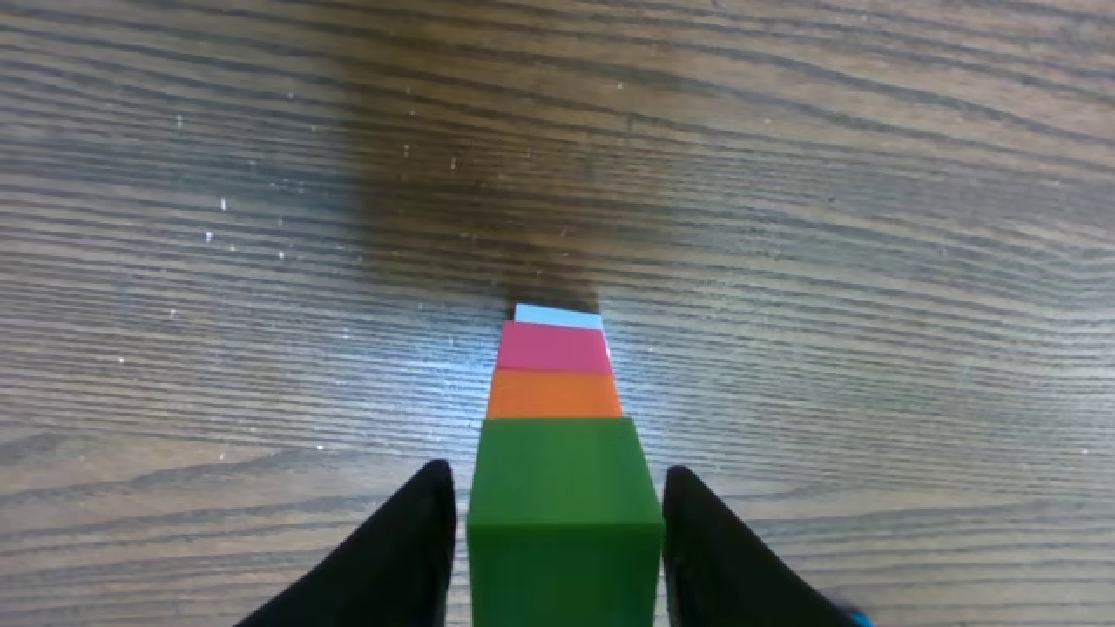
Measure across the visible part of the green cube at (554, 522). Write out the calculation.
Real span ≈ 2.6 cm
Edge pixels: (467, 522), (662, 522)
Span in pixels = 662 − 467 = 195 px
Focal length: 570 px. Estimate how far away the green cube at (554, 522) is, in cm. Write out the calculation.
Depth = focal length × real span ÷ span in pixels = 570 × 2.6 ÷ 195 = 7.6 cm
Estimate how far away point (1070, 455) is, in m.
0.20
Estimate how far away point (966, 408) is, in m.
0.19
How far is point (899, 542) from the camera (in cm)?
20.9
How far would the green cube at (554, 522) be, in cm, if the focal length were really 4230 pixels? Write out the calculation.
Depth = focal length × real span ÷ span in pixels = 4230 × 2.6 ÷ 195 = 56.4 cm
